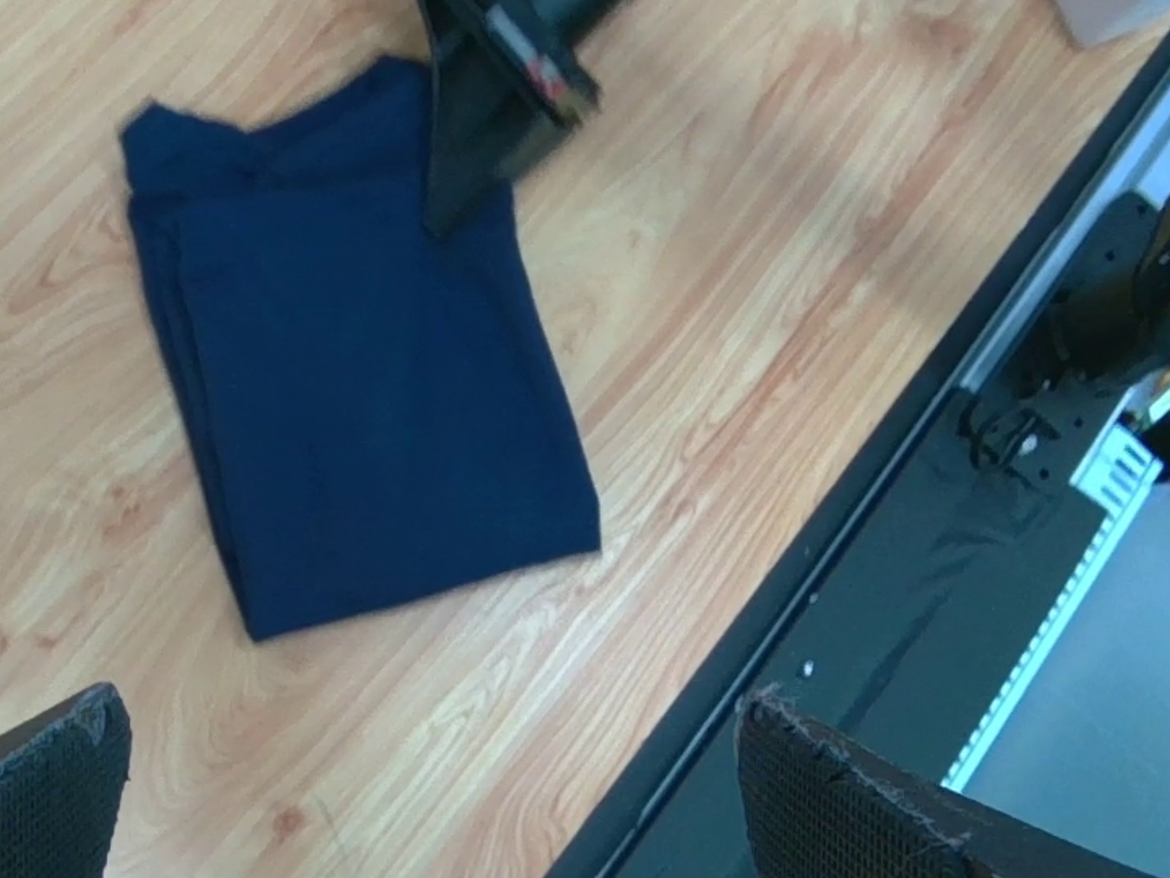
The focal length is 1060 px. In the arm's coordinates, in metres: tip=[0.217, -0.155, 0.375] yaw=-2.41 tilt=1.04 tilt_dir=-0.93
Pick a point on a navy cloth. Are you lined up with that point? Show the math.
Navy cloth: at (387, 447)
Spot straight below the gripper: (310, 736)
Error right in the image: about 0.034 m
Error up in the image: about 0.144 m
Image right, in the arm's axes = (cos(yaw), sin(yaw)) = (cos(-2.41), sin(-2.41)) = (-0.744, -0.668)
Image up, in the arm's axes = (-sin(yaw), cos(yaw)) = (0.668, -0.744)
Move = error right * image right + error up * image up = 0.034 * (-0.744, -0.668) + 0.144 * (0.668, -0.744) = (0.071, -0.130) m
Goal = tip + move = (0.217, -0.155) + (0.071, -0.130) = (0.288, -0.285) m
Distance to move = sqrt(0.071^2 + (-0.130)^2) = 0.148 m
Lined up (within 0.02 m)? 0.148 >= 0.02, so no
